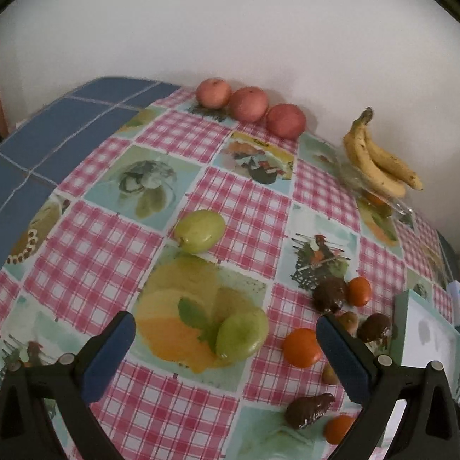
Question: Once the picture is given a quarter turn to the right, is the green fruit at pixel [199, 230] positioned higher or lower than the orange fruit at pixel [301, 350]?
Answer: higher

Question: Sweeping your eyes right to left across the picture, which one do you see second, the orange fruit at pixel [301, 350] or the green fruit at pixel [199, 230]?
Answer: the green fruit

